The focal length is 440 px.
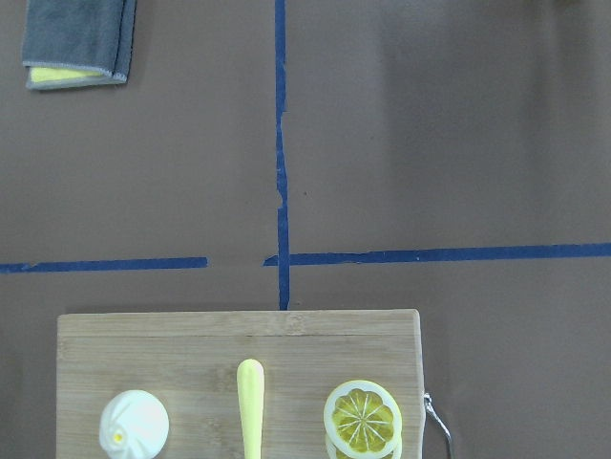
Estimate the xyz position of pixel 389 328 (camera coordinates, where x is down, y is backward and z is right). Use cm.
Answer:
(7.8, -34.4, 6.5)

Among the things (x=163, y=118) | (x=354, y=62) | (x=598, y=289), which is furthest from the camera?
(x=163, y=118)

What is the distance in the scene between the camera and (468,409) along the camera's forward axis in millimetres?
340

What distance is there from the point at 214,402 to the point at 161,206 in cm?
18.3

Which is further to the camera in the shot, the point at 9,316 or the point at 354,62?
the point at 9,316

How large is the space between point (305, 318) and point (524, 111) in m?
0.240

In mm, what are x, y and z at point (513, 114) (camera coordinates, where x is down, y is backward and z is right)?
(-90, -350, 164)

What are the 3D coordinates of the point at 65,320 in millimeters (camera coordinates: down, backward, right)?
(87, -413, -226)

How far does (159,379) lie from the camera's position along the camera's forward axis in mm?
385

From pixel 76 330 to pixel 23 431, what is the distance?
126mm

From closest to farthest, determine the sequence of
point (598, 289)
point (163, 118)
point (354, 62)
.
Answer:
point (598, 289), point (354, 62), point (163, 118)

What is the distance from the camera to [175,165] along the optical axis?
1.368 ft

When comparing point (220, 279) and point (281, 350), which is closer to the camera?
point (281, 350)

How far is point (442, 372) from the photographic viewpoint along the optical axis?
34.7cm

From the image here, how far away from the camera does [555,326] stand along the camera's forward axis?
33.1 centimetres

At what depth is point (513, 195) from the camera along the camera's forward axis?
0.345 meters

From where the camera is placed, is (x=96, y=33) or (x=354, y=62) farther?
(x=96, y=33)

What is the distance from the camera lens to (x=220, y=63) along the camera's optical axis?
41.4 cm

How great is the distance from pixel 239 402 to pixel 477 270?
0.219 metres

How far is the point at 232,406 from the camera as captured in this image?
0.366 meters

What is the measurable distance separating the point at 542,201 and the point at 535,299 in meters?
0.076

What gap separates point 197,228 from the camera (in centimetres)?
40.7

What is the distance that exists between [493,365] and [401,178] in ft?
0.534
